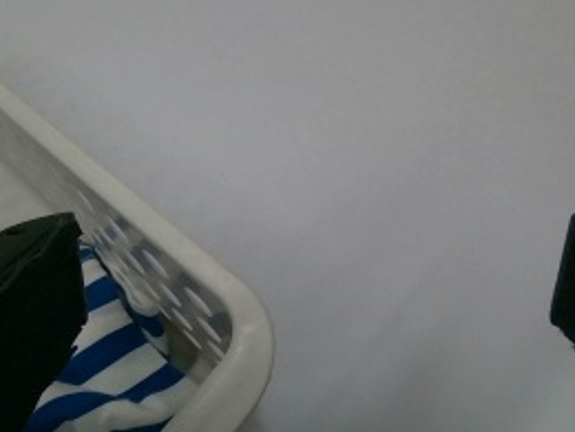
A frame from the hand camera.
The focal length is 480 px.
If I'm looking through this camera, how far away is point 319,156? Give it in cm. No need to be exact. Digits only.
Answer: 22
How far is point 235,171 beyond point 520,260 as seen from the camera? Give it in cm. No need to be exact. Digits only.
Answer: 3
Checking: how far is point 257,211 from my camera right now? Give it in cm. No need to be exact. Digits only.
Answer: 21
Say the depth of point 182,136. Give it in cm. No need to be exact. Digits only.
Answer: 23
Judging from the image, how far is point 235,171 from point 463,417? Give it in cm. No need to be exact. Digits only.
Answer: 13
Relative to the camera, is point 463,417 nearer than point 47,229?
Answer: no
Between point 319,156 and point 257,211, what's the distance? Give it in cm. No need to be exact. Digits only.
Answer: 4
